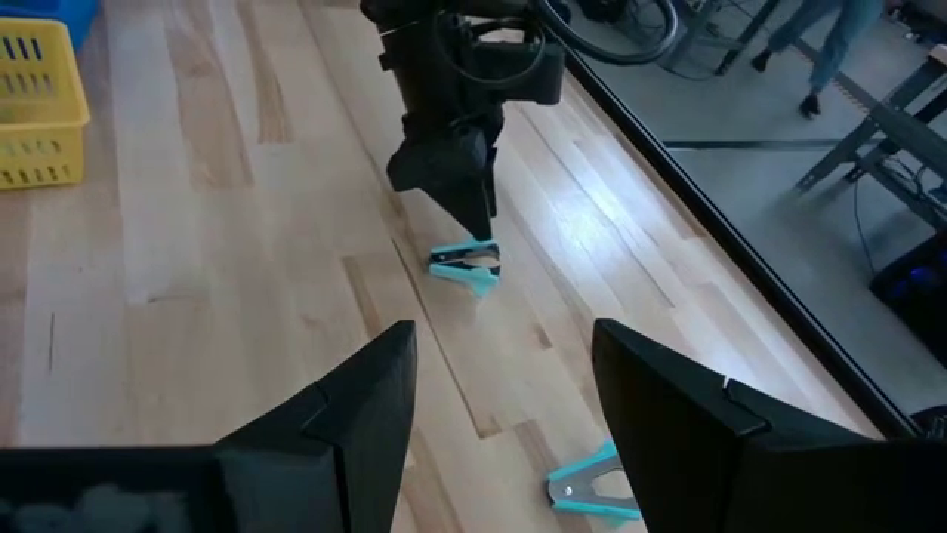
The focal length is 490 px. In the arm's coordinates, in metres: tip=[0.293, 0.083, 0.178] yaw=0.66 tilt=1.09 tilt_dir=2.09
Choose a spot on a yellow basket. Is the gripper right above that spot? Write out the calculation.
Yellow basket: pixel (45, 108)
Where the gripper would land: below the picture
Offset right in the picture ≈ -0.287 m
Offset up in the picture ≈ 0.252 m
Picture right, in the arm's axes = (cos(yaw), sin(yaw)) = (cos(0.66), sin(0.66)) = (0.790, 0.613)
Picture up, in the arm's axes = (-sin(yaw), cos(yaw)) = (-0.613, 0.790)
Move = offset right × picture right + offset up × picture up = -0.287 × (0.790, 0.613) + 0.252 × (-0.613, 0.790) = (-0.381, 0.023) m
Goal = tip + move = (0.293, 0.083) + (-0.381, 0.023) = (-0.088, 0.106) m
Length of the move = √((-0.381)² + 0.023²) = 0.382 m
Lined up (within 0.02 m)? 0.382 ≥ 0.02, so no
